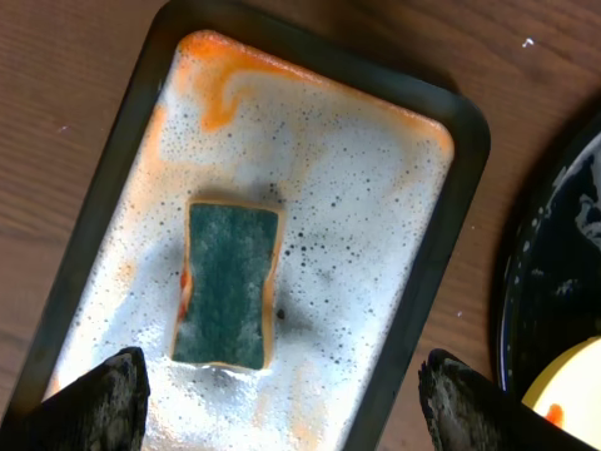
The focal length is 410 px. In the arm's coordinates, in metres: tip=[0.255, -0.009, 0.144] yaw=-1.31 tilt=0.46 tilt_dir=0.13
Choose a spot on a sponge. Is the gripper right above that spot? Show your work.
Sponge: at (228, 282)
Spot straight below the gripper: (267, 289)
Gap right in the image ≈ -0.021 m
Gap up in the image ≈ 0.003 m
Image right, in the arm's axes = (cos(yaw), sin(yaw)) = (cos(-1.31), sin(-1.31)) = (0.258, -0.966)
Image up, in the arm's axes = (-sin(yaw), cos(yaw)) = (0.966, 0.258)
Move = gap right × image right + gap up × image up = -0.021 × (0.258, -0.966) + 0.003 × (0.966, 0.258) = (-0.003, 0.021) m
Target = tip + move = (0.255, -0.009) + (-0.003, 0.021) = (0.252, 0.012) m
Distance to move = √((-0.003)² + 0.021²) = 0.021 m
Lined up (within 0.02 m)? 0.021 ≥ 0.02, so no
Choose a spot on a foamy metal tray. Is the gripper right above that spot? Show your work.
Foamy metal tray: at (368, 199)
Spot straight below the gripper: (267, 289)
Gap right in the image ≈ 0.062 m
Gap up in the image ≈ 0.050 m
Image right, in the arm's axes = (cos(yaw), sin(yaw)) = (cos(-1.31), sin(-1.31)) = (0.258, -0.966)
Image up, in the arm's axes = (-sin(yaw), cos(yaw)) = (0.966, 0.258)
Move = gap right × image right + gap up × image up = 0.062 × (0.258, -0.966) + 0.050 × (0.966, 0.258) = (0.064, -0.047) m
Target = tip + move = (0.255, -0.009) + (0.064, -0.047) = (0.319, -0.056) m
Distance to move = √(0.064² + (-0.047)²) = 0.079 m
Lined up (within 0.02 m)? 0.079 ≥ 0.02, so no
